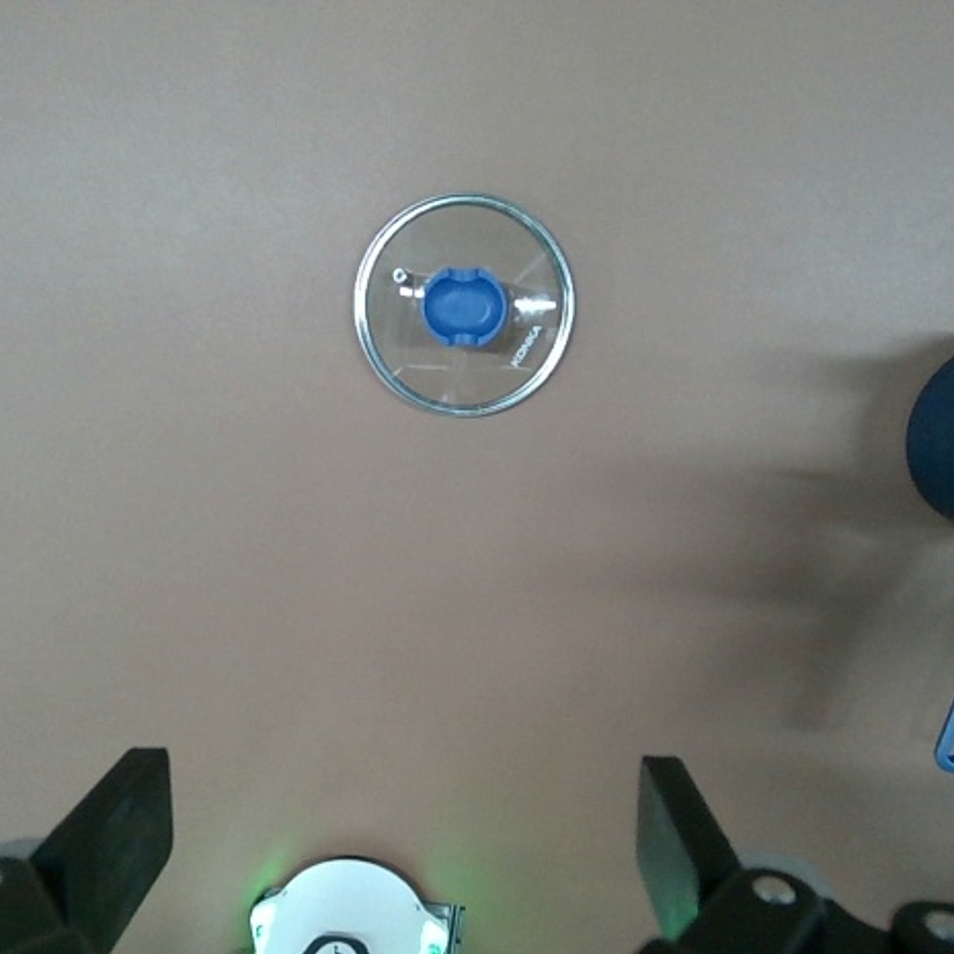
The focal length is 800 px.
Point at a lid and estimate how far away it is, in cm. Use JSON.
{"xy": [464, 282], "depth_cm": 57.0}
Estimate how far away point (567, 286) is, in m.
0.621
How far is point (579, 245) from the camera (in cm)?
61.9
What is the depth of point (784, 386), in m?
0.640
